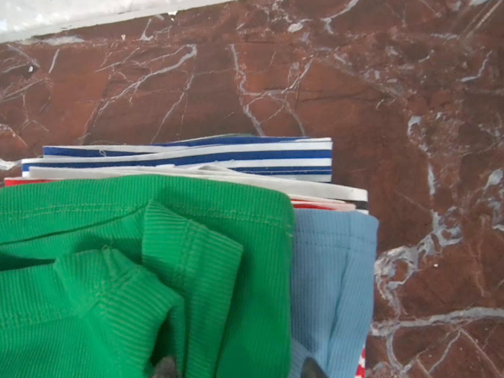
how much distance between gripper fingers and the blue ribbed garment near x=334, y=240
(in centimeters)
Answer:
7.2 cm
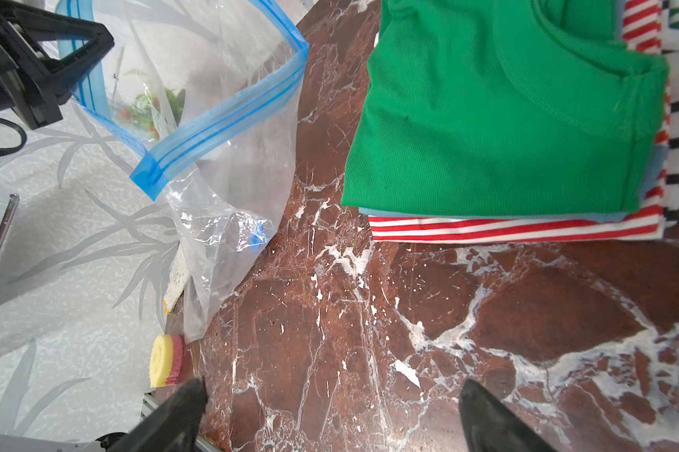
how much distance between gripper fingers and the green garment near x=512, y=117
(in centimeters)
Answer:
18.2 cm
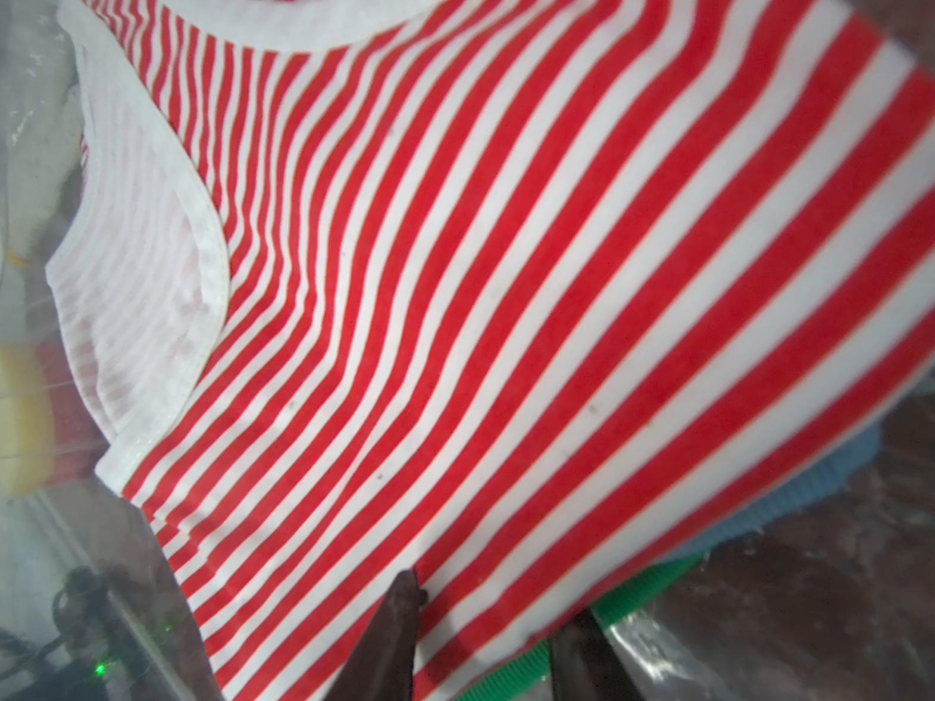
how much distance between gripper fingers and the red-striped cloth near x=492, y=276
(in centimeters)
Answer:
6.8 cm
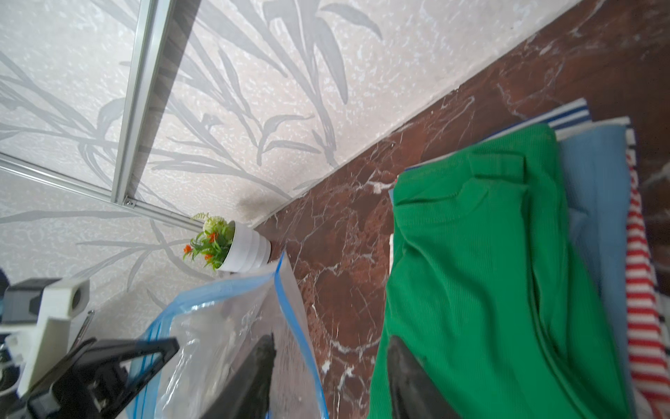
how much distance between gripper fingers and the green garment near x=494, y=309
(in centimeters)
Answer:
16.8 cm
